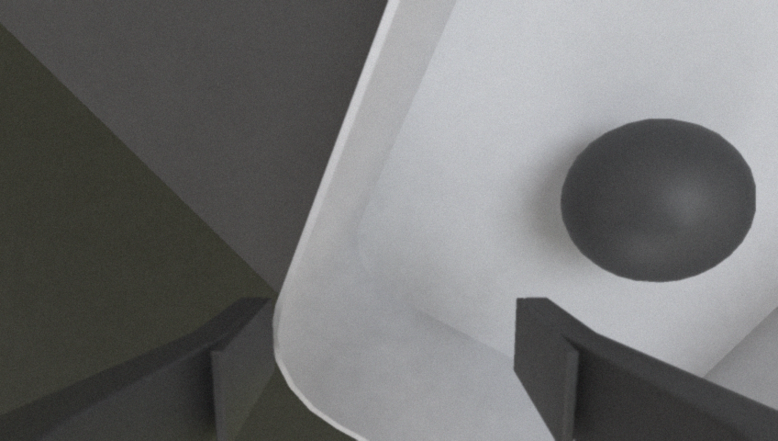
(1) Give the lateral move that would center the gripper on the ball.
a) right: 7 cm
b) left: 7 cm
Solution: a
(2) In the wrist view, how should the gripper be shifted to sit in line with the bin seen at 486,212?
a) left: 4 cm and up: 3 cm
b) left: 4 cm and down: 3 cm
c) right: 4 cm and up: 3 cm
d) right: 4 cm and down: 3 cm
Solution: c
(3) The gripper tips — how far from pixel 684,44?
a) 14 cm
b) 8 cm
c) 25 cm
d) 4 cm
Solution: a
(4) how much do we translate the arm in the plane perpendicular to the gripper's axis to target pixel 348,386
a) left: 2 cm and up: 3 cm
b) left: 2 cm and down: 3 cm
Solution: b
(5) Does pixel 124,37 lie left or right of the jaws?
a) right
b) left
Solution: b
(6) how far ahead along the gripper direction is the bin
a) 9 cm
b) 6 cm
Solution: b
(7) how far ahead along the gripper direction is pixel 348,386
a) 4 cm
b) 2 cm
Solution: b
